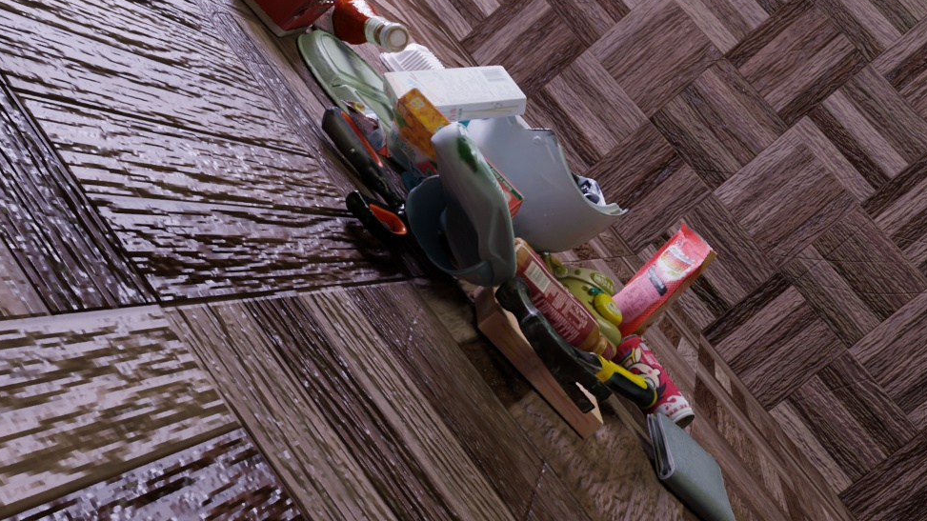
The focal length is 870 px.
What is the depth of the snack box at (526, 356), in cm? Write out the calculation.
Edges: (473, 293), (596, 432)
Actual span across the view: about 17.7 cm
Apparent span = sqrt((596 - 473)^2 + (432 - 293)^2) = 186 px
Depth = focal length * actual span / apparent span = 870 * 17.7 / 186 = 82.8 cm
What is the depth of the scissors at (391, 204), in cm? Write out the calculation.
Edges: (342, 110), (463, 298)
Actual span across the view: about 20.7 cm
Apparent span = sqrt((463 - 342)^2 + (298 - 110)^2) = 224 px
Depth = focal length * actual span / apparent span = 870 * 20.7 / 224 = 80.4 cm
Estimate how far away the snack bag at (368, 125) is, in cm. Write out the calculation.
Edges: (347, 100), (387, 156)
Actual span across the view: about 6.9 cm
Apparent span = sqrt((387 - 347)^2 + (156 - 100)^2) = 69 px
Depth = focal length * actual span / apparent span = 870 * 6.9 / 69 = 87.0 cm
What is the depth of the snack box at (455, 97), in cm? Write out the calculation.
Edges: (391, 99), (521, 90)
Actual span across the view: about 15.7 cm
Apparent span = sqrt((521 - 391)^2 + (99 - 90)^2) = 130 px
Depth = focal length * actual span / apparent span = 870 * 15.7 / 130 = 105.1 cm
